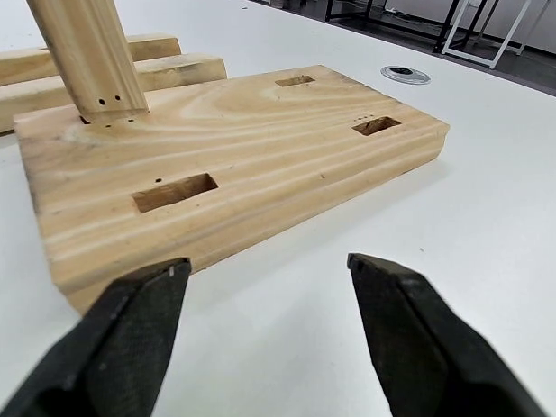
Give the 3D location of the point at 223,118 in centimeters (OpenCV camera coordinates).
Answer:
(-3.9, -6.4, 20.1)

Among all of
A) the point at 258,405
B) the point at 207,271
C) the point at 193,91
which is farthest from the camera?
the point at 193,91

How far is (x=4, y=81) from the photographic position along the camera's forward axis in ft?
0.82

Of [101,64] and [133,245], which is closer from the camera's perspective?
[133,245]

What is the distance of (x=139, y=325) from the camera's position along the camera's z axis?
0.208ft

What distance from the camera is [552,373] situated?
12.1 cm

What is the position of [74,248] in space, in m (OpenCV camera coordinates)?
(-0.082, 0.016, 0.110)

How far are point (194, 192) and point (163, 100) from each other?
4.00 inches

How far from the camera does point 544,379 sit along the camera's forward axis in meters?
0.12

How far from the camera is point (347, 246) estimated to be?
0.544ft

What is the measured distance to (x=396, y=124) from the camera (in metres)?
0.22

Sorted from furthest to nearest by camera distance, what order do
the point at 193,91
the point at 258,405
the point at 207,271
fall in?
the point at 193,91 > the point at 207,271 > the point at 258,405

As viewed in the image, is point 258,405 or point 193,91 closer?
point 258,405

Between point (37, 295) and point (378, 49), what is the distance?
539 mm

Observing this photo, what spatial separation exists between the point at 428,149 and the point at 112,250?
233 millimetres

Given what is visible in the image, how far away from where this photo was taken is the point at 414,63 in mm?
442

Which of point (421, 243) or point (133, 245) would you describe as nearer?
point (133, 245)

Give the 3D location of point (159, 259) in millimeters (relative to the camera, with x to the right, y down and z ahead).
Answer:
(-52, 23, 119)

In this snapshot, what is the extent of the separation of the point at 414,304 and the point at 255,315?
86 millimetres

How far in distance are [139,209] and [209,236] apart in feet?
0.13

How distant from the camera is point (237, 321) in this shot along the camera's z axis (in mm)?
127

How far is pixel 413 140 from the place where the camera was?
0.682 feet
